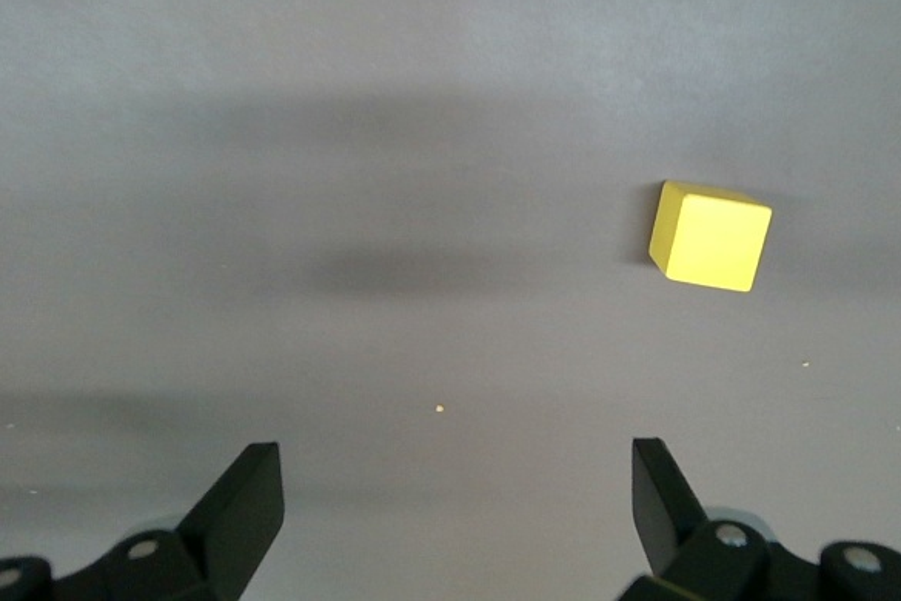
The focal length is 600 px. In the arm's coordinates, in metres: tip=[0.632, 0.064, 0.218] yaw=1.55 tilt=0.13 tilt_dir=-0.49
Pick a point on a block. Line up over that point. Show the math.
Block: pixel (707, 235)
Where the gripper would land: (497, 246)
Offset right in the image: about 0.118 m
Offset up in the image: about 0.018 m
Image right, in the arm's axes = (cos(yaw), sin(yaw)) = (cos(1.55), sin(1.55)) = (0.021, 1.000)
Image up, in the arm's axes = (-sin(yaw), cos(yaw)) = (-1.000, 0.021)
Move = offset right * image right + offset up * image up = 0.118 * (0.021, 1.000) + 0.018 * (-1.000, 0.021) = (-0.016, 0.118) m
Target = tip + move = (0.632, 0.064) + (-0.016, 0.118) = (0.616, 0.182) m
Length of the move = sqrt((-0.016)^2 + 0.118^2) = 0.119 m
Already lined up (within 0.02 m)? 0.119 >= 0.02, so no
